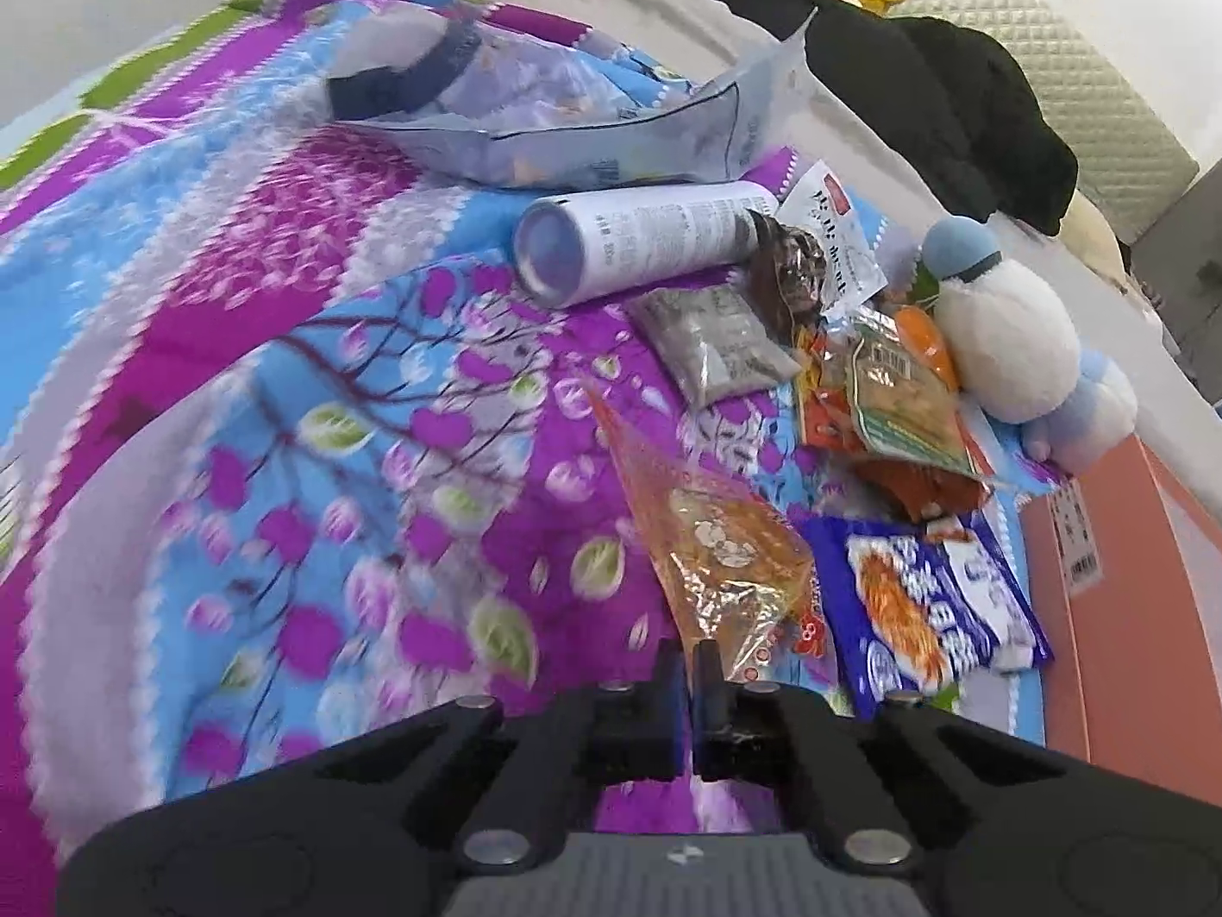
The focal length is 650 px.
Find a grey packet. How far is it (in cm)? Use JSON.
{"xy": [719, 347], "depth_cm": 34.1}
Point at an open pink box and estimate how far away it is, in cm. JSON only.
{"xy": [1166, 617], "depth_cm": 29.4}
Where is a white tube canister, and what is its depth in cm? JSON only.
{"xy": [637, 238], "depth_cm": 31.7}
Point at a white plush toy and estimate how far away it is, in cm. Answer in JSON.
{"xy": [1008, 336], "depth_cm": 44.5}
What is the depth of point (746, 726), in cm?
10.5
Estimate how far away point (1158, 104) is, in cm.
133.7
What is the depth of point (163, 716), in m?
0.120
